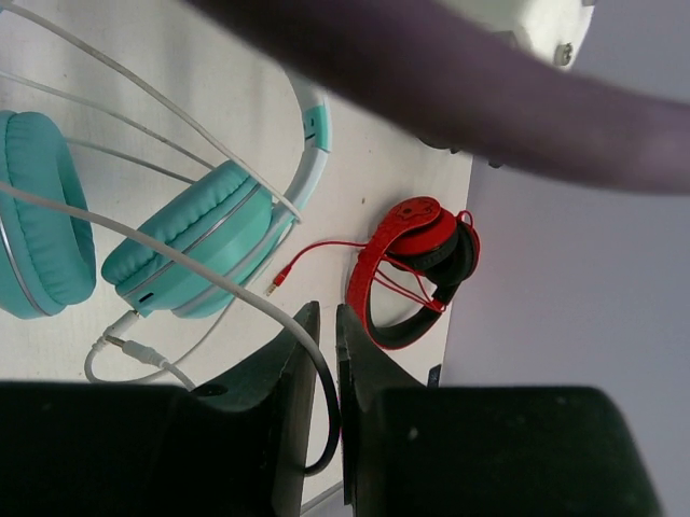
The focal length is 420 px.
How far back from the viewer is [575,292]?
54.1 centimetres

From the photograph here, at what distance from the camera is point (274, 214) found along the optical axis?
0.217 m

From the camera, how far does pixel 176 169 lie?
1.095 ft

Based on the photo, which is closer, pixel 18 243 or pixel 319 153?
pixel 18 243

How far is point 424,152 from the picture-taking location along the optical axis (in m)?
0.536

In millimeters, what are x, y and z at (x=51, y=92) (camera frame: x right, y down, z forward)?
(-189, -111, 268)

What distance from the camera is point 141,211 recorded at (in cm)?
32.3

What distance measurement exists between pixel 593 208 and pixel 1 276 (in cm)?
56.5

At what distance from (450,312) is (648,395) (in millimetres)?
277

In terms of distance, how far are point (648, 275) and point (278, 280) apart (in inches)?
16.42

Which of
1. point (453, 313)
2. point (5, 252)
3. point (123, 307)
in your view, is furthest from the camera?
point (453, 313)

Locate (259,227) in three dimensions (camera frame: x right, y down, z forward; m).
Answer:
(-0.042, -0.018, 0.208)

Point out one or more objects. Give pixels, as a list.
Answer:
- cable (216, 282)

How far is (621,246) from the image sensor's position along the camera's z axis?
0.495 m

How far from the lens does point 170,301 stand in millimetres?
194

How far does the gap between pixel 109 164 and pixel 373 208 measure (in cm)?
28.3

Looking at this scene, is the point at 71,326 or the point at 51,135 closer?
the point at 51,135

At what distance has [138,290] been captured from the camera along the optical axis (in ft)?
0.623
